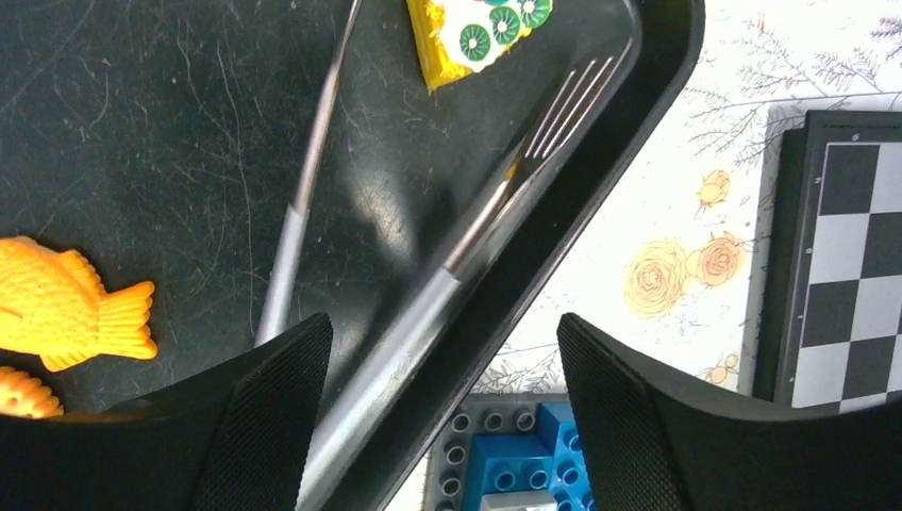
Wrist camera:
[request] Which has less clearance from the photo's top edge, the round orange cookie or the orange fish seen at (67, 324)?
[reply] the orange fish
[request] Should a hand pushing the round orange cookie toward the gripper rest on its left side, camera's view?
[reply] yes
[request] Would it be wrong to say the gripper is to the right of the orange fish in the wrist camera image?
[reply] no
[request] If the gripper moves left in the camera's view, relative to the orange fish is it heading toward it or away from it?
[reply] toward it
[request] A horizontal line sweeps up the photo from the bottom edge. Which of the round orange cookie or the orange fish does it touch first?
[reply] the round orange cookie
